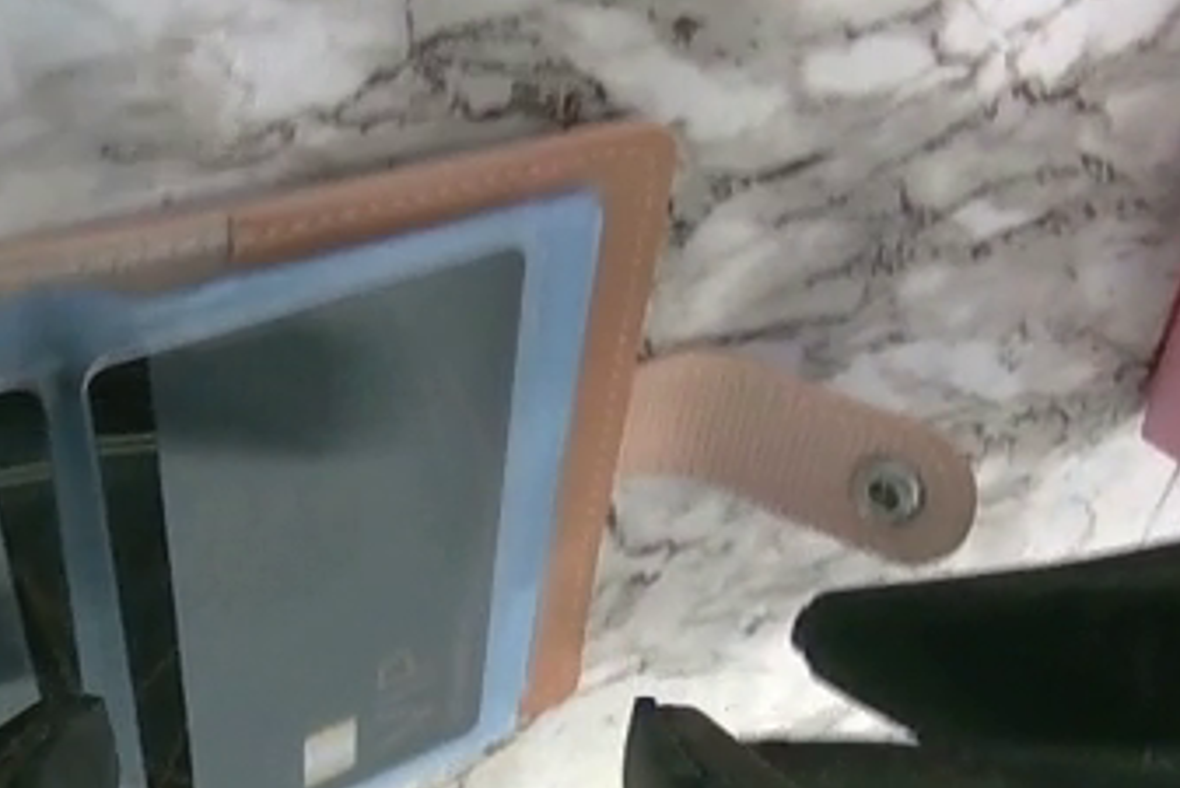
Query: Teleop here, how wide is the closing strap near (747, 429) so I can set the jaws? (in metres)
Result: 0.018 m
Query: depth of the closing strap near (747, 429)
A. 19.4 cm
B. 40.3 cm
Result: A.
